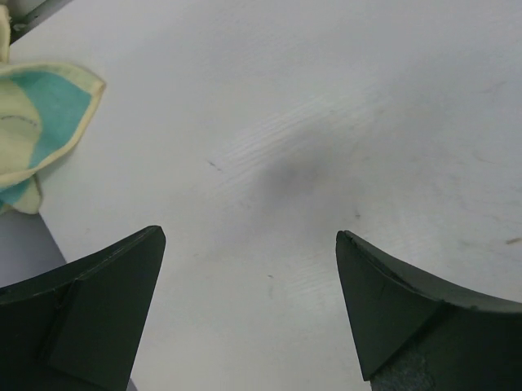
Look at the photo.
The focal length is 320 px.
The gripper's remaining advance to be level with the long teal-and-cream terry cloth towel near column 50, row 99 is 183 millimeters.
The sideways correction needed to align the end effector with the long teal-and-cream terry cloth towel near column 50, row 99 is 199 millimeters to the left.
